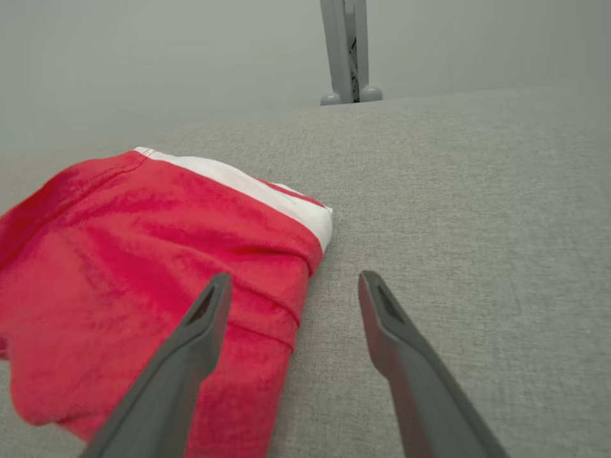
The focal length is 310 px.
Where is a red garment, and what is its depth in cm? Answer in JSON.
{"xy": [60, 296], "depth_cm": 14.4}
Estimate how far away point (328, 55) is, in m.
0.514
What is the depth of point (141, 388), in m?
0.063
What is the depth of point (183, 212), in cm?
16.5
